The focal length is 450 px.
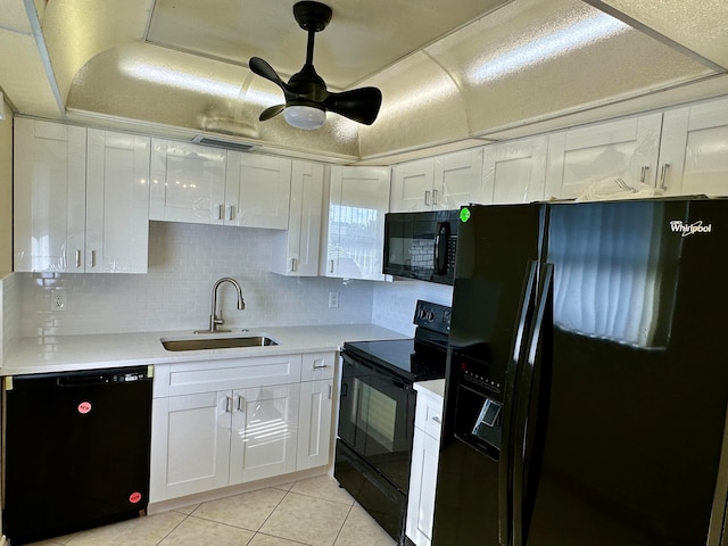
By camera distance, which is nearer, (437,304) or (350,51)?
(350,51)

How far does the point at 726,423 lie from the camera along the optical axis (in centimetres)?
100

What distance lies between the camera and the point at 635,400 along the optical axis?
1163 millimetres

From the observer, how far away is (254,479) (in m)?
2.85

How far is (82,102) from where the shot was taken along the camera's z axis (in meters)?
2.32

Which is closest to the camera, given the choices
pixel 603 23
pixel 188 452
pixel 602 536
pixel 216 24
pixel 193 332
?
pixel 602 536

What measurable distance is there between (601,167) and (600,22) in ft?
1.78

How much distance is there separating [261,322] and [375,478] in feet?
4.68

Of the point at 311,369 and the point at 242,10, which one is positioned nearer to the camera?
the point at 242,10

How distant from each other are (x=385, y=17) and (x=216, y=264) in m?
2.02

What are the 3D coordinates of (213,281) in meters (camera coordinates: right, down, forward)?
(-1.07, 0.06, 3.22)

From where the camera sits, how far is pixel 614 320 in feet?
3.93

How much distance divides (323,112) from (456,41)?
2.59 feet

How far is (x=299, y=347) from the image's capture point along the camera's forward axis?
9.49 ft

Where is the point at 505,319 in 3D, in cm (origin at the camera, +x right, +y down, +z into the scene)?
(48, 16, 155)

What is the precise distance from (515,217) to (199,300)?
7.84 ft

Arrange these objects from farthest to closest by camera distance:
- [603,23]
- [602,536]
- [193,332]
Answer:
1. [193,332]
2. [603,23]
3. [602,536]

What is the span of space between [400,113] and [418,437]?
188 cm

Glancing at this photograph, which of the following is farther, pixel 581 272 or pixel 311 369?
pixel 311 369

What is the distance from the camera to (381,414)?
2.59 m

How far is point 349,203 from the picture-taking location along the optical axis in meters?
3.28

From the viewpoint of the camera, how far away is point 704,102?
5.18 feet

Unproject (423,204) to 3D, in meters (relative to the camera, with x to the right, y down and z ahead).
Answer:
(0.38, -0.44, 2.86)
